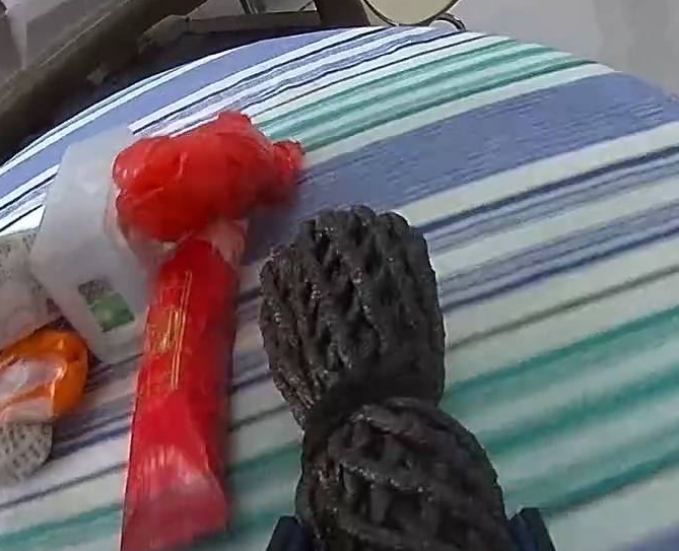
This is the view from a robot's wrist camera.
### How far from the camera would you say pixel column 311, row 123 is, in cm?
31.3 centimeters

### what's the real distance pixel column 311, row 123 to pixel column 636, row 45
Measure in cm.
117.2 centimeters

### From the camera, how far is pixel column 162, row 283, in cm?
21.5 centimeters

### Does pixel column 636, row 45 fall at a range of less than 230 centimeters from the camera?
yes

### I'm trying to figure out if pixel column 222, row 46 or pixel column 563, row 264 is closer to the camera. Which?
pixel column 563, row 264

